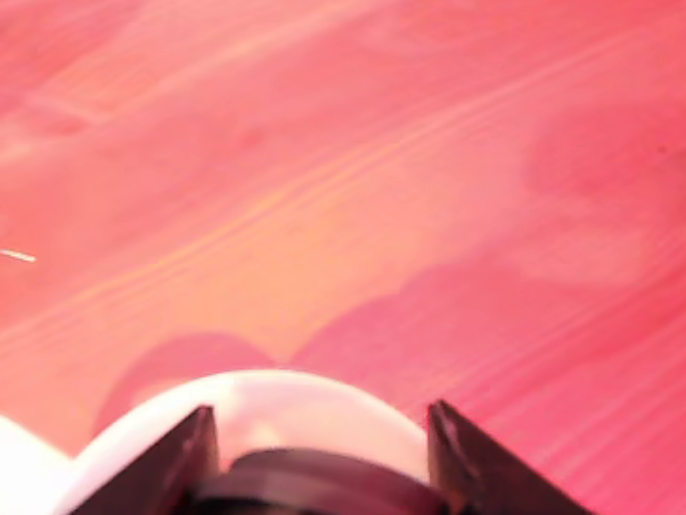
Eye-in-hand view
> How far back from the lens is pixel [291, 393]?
14.8 cm
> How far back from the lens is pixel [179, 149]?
25.2 cm
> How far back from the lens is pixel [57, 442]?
21.2 cm
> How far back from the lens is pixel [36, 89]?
25.2 cm
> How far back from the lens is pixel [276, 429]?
14.9 cm
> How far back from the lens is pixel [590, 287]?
25.7 cm
